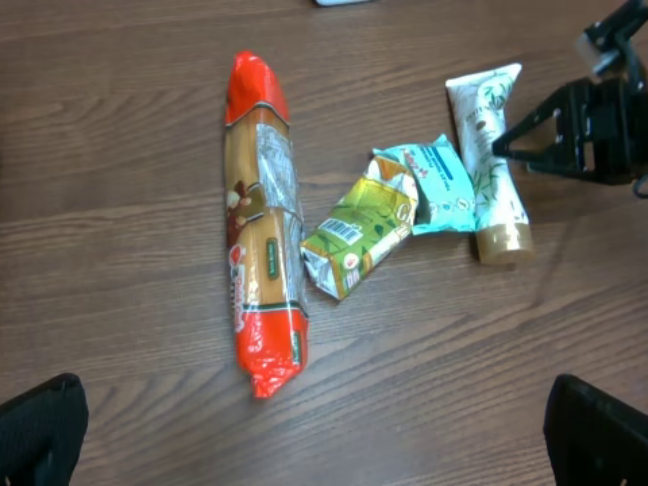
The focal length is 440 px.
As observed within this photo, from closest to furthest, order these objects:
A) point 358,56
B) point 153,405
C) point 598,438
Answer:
1. point 598,438
2. point 153,405
3. point 358,56

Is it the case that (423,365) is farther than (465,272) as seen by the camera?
No

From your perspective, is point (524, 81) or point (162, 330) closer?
point (162, 330)

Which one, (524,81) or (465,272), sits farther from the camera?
(524,81)

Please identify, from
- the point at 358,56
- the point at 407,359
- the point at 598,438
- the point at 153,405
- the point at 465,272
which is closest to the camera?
the point at 598,438

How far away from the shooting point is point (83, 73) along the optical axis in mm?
443

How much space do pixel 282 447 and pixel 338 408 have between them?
2.20 inches

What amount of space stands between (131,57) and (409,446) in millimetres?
469

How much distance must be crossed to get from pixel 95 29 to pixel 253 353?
1.288ft

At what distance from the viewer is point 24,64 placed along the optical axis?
0.438 meters

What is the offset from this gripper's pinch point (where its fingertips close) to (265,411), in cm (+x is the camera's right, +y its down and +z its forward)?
(-4.5, 10.8, 27.3)

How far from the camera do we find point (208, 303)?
0.388 m

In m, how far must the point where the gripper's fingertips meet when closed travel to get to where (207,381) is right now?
0.301

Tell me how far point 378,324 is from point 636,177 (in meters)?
0.251

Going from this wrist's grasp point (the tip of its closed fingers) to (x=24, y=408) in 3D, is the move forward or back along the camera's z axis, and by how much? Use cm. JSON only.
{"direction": "back", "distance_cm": 2.2}

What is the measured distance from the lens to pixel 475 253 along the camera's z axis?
0.436 metres

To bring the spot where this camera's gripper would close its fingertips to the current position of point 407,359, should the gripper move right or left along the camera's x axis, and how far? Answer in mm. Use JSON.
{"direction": "right", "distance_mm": 79}

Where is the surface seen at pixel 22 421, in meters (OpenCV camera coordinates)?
(-0.051, 0.030, 0.072)

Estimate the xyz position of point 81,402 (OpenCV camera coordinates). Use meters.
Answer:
(-0.051, 0.034, 0.090)

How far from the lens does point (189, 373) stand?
0.369 metres

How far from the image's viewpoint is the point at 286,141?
40.1 cm

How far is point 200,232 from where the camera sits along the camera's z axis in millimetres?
407

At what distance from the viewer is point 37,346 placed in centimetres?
35.9

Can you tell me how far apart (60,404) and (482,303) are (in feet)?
1.299

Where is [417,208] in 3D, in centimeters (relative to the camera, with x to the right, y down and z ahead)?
(8.4, -3.1, 39.9)

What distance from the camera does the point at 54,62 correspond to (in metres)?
0.442

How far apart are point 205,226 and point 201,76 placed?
0.169 m
